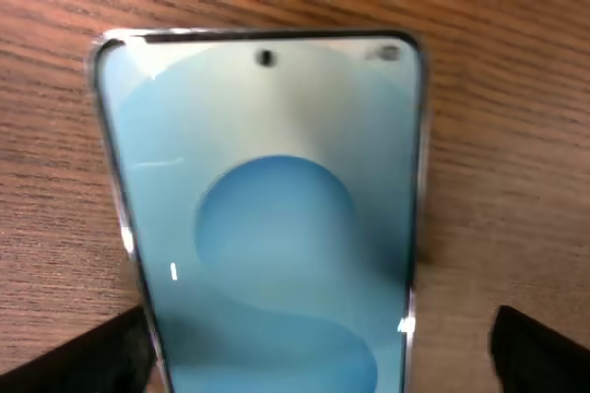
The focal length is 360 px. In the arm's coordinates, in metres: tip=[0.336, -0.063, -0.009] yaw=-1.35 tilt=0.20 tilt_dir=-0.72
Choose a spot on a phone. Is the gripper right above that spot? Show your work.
Phone: pixel (263, 207)
Spot straight below the gripper: (324, 312)
Error right in the image ≈ -0.015 m
Error up in the image ≈ 0.032 m
Image right, in the arm's axes = (cos(yaw), sin(yaw)) = (cos(-1.35), sin(-1.35)) = (0.219, -0.976)
Image up, in the arm's axes = (-sin(yaw), cos(yaw)) = (0.976, 0.219)
Move = error right × image right + error up × image up = -0.015 × (0.219, -0.976) + 0.032 × (0.976, 0.219) = (0.028, 0.022) m
Goal = tip + move = (0.336, -0.063) + (0.028, 0.022) = (0.364, -0.041) m
Length of the move = √(0.028² + 0.022²) = 0.036 m
Lined up (within 0.02 m)? 0.036 ≥ 0.02, so no
